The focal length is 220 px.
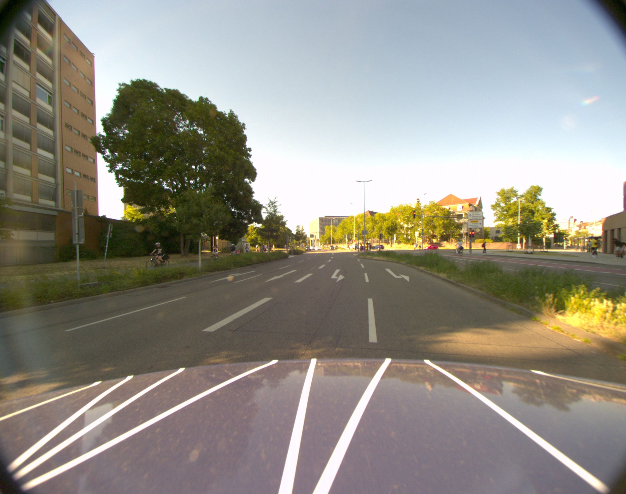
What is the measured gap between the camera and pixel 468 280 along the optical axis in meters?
8.47

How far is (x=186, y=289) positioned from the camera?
9747 millimetres

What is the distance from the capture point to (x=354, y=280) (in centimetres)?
1031

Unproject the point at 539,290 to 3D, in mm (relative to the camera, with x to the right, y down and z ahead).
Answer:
(4817, 878, 4710)

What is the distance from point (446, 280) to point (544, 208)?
93.8 meters

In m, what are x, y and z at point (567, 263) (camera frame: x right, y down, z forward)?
(19.10, 1.07, 16.56)

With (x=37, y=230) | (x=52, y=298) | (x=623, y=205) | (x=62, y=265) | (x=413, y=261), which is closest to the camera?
(x=52, y=298)

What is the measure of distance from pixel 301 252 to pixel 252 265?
21992 millimetres

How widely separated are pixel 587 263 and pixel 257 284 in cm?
2354

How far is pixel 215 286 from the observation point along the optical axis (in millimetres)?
10305

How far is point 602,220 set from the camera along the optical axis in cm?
2854

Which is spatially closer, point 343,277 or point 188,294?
point 188,294

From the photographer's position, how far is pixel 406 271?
12932 millimetres

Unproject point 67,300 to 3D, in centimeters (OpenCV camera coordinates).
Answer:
(-803, 167, 715)

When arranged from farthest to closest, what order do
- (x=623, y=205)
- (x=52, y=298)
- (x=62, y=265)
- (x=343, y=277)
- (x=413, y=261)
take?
(x=623, y=205) > (x=62, y=265) > (x=413, y=261) > (x=343, y=277) > (x=52, y=298)

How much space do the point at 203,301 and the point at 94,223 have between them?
27.1 m

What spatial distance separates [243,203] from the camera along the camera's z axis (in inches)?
1010

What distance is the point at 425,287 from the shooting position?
27.3ft

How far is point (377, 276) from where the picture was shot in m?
11.6

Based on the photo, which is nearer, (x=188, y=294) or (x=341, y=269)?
(x=188, y=294)

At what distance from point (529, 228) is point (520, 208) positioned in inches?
2522

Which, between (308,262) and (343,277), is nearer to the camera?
(343,277)

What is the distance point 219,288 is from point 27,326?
5.21 meters
